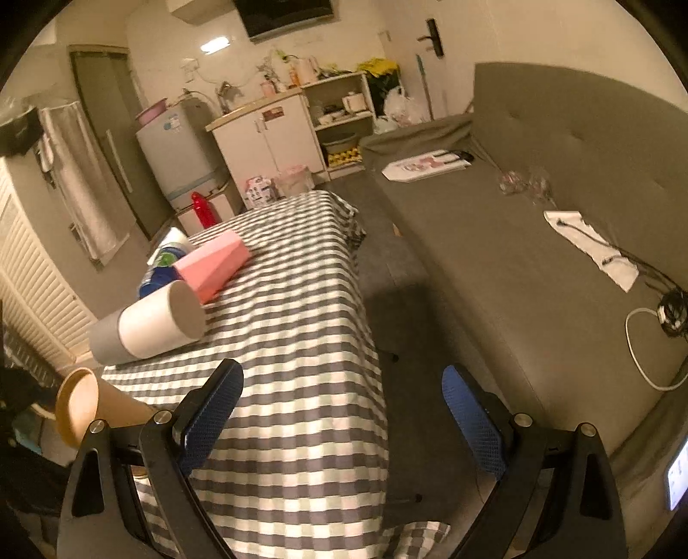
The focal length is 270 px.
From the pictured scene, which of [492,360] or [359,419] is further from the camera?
[492,360]

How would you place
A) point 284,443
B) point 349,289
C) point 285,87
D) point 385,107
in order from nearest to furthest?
point 284,443 < point 349,289 < point 285,87 < point 385,107

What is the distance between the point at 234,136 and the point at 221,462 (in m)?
2.045

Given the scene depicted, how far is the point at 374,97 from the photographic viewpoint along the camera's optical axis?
65.50 inches

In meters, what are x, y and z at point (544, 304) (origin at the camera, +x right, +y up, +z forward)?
(0.385, -0.030, 0.404)

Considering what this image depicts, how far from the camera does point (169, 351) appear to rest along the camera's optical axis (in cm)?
27.0

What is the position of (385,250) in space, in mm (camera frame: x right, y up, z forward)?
(187, 171, 1184)

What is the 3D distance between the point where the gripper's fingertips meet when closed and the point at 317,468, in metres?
0.084

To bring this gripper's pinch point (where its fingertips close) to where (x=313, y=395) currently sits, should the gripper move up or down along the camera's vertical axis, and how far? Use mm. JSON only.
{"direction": "down", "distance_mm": 43}

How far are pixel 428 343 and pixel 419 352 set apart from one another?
0.141 feet

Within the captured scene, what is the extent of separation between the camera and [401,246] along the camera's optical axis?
1.178 metres

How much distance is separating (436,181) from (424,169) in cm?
11.5

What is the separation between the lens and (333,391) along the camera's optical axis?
0.606ft

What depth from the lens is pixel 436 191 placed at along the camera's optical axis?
793mm

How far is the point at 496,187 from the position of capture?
0.728 metres

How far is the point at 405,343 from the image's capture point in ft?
2.710

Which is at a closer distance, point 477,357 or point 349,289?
point 349,289

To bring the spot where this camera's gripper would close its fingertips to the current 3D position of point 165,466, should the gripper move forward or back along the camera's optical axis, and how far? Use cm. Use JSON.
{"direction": "back", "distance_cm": 8.5}

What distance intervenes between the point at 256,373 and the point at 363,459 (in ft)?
0.387

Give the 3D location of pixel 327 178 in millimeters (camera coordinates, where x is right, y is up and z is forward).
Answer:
(-131, 865, 1952)

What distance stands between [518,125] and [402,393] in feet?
3.177

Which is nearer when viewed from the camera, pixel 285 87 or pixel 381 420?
pixel 381 420

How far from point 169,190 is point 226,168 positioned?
0.509 m

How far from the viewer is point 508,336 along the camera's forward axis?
15.54 inches

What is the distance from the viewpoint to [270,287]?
301 millimetres

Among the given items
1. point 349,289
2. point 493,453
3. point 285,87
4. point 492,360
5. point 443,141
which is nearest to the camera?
point 493,453

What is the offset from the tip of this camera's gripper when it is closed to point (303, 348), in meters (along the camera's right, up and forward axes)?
(-0.036, -0.015, 0.092)
